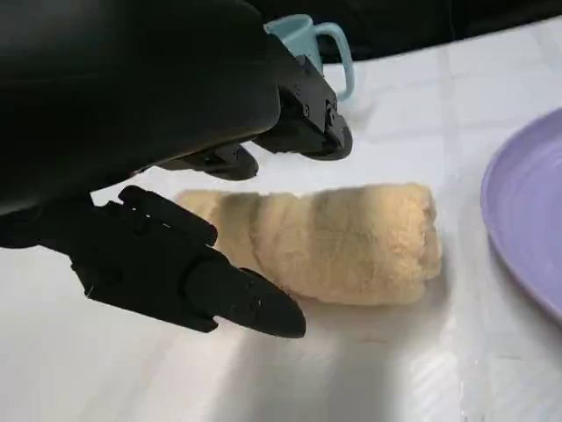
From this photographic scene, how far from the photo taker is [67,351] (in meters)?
0.254

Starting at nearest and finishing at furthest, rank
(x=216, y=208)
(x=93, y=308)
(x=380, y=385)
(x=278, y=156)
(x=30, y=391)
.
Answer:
(x=380, y=385) → (x=216, y=208) → (x=30, y=391) → (x=93, y=308) → (x=278, y=156)

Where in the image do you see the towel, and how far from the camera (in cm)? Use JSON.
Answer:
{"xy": [333, 241], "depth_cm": 16.5}

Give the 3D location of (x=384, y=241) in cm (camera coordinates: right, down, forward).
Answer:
(4.4, 1.3, 15.5)

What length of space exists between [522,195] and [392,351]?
118mm

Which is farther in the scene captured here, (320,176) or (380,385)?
(320,176)

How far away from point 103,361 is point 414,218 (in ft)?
0.727

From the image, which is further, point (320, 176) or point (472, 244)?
point (320, 176)

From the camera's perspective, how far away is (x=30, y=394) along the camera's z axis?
0.774 feet

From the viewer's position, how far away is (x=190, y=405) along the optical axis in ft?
0.613

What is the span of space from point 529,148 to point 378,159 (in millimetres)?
104

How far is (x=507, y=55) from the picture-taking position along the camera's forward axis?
1.092 feet

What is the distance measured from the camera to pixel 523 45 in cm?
33.6

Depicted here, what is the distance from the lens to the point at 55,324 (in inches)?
11.07

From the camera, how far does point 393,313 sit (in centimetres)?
18.3

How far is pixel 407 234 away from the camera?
15.2 centimetres

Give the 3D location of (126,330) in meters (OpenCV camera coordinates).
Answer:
(-0.114, 0.085, 0.246)

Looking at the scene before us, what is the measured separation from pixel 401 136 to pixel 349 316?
6.87 inches
